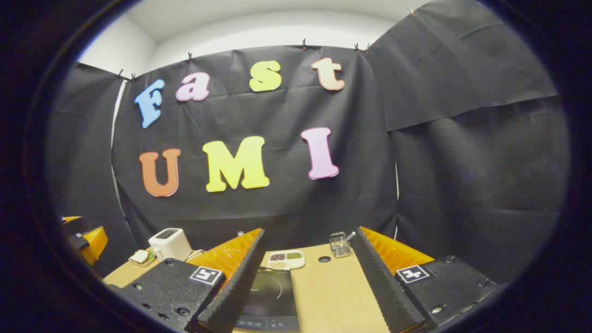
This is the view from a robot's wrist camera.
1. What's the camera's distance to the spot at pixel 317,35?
approximately 104.0cm
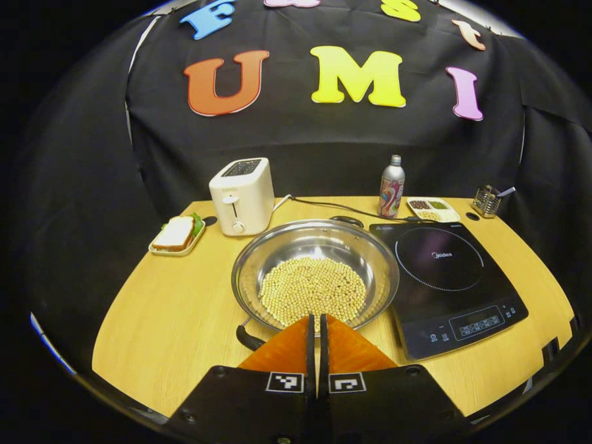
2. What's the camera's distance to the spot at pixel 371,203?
approximately 59.9cm
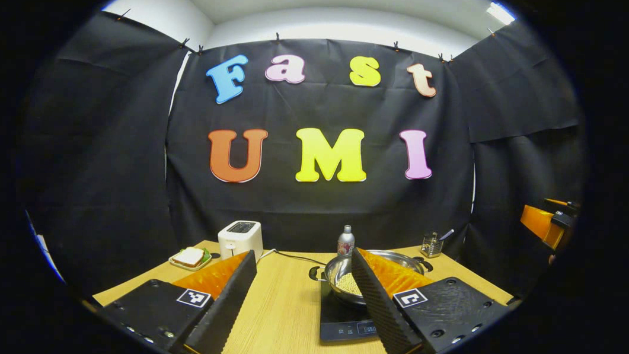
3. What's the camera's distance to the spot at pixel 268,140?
approximately 87.7cm
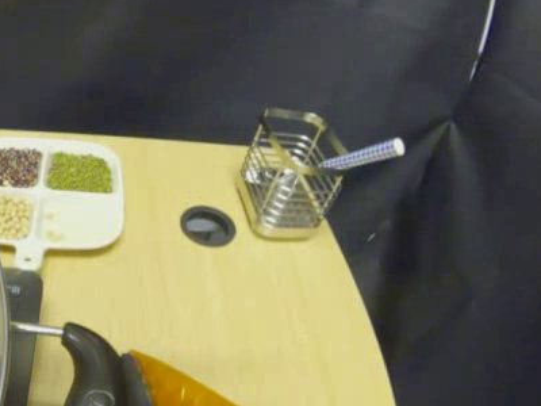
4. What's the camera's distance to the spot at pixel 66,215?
approximately 35.0cm
